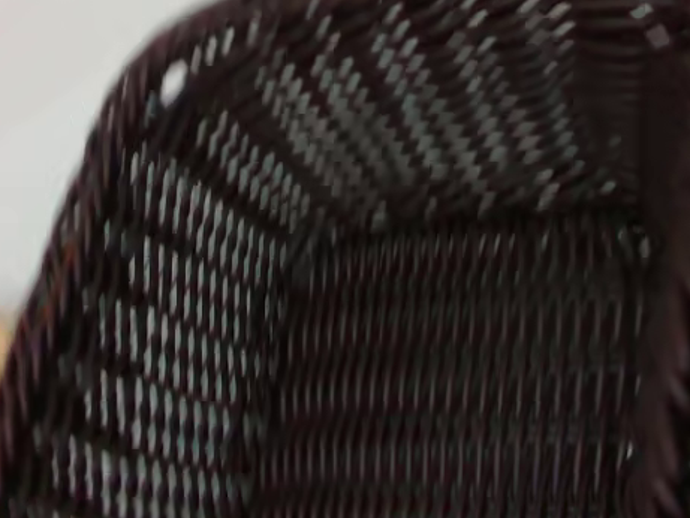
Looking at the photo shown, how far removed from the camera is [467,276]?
0.333 m

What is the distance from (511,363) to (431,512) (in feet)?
0.189

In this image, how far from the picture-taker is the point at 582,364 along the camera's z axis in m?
0.302

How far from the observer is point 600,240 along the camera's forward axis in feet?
1.046

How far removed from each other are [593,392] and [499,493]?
46 mm

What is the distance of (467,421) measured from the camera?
1.014 ft

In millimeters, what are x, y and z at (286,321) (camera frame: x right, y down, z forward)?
(-23, 24, 355)

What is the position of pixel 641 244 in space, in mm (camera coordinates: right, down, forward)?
(103, -5, 311)

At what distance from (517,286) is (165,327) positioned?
124mm

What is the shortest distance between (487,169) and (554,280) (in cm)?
4.7

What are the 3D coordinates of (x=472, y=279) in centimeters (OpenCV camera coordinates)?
(4.7, 0.7, 33.2)

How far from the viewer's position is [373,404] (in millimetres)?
325

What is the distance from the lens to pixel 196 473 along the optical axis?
1.044ft

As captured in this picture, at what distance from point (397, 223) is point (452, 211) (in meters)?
0.023

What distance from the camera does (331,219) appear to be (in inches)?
14.07

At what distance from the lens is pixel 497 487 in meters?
0.295

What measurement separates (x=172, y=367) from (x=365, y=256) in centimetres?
8.7

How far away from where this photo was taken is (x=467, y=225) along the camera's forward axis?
13.46 inches
